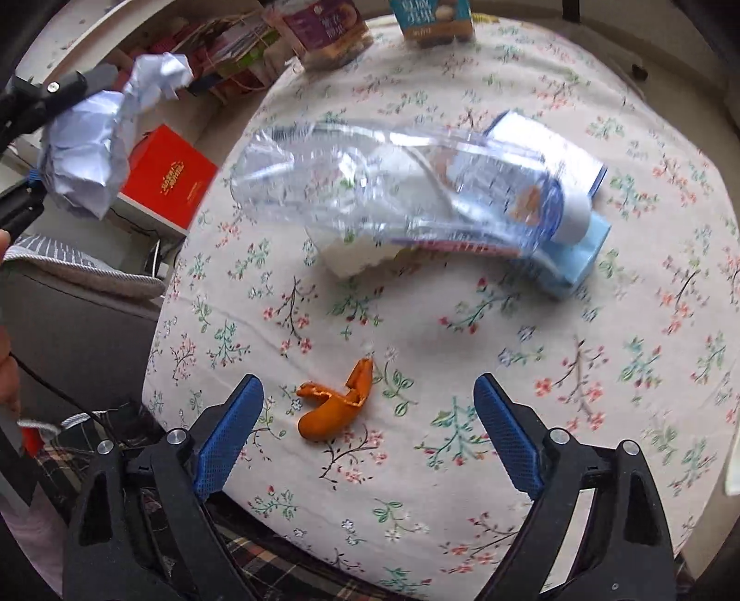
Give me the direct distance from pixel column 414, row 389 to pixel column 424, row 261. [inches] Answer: 3.2
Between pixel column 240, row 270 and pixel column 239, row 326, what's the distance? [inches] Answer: 2.1
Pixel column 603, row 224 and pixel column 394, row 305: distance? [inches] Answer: 5.5
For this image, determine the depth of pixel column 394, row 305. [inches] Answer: 7.2
